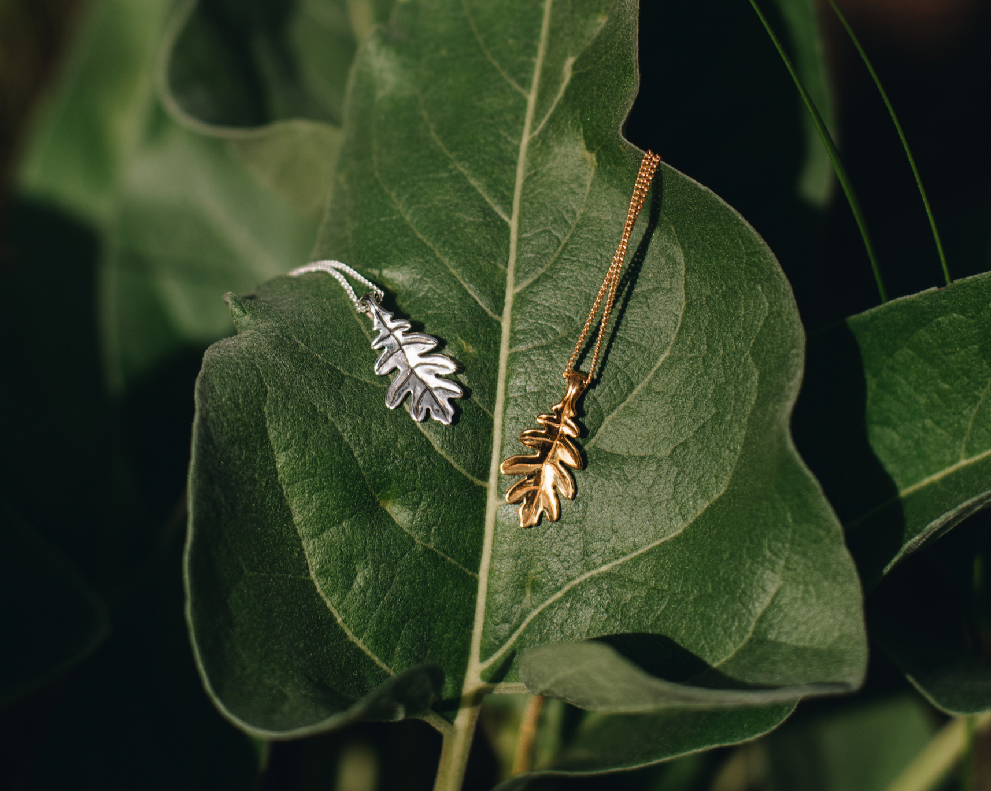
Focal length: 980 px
**Could you tell me how long the gold leaf pendant at [562, 416] is in the real world? A rough figure will do.**
60 millimetres

**Checking: how far is the gold leaf pendant at [562, 416] from the silver chain necklace at [399, 350]? A rough figure will do.**
27 millimetres

